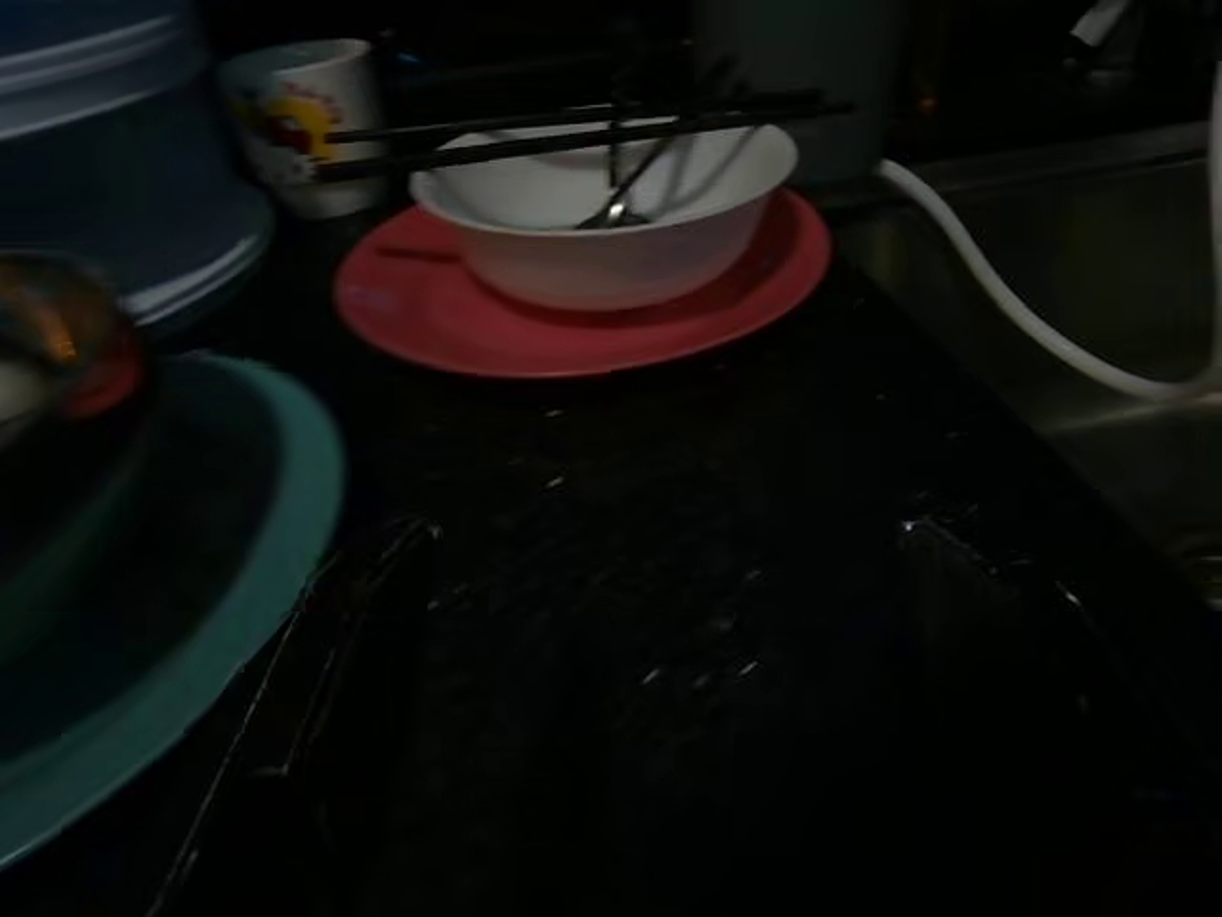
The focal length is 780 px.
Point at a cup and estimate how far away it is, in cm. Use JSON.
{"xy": [291, 94], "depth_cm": 41.2}
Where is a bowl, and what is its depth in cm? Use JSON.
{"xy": [516, 211], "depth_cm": 36.7}
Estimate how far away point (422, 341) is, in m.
0.310
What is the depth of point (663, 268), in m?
0.295
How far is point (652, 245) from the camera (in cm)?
28.2
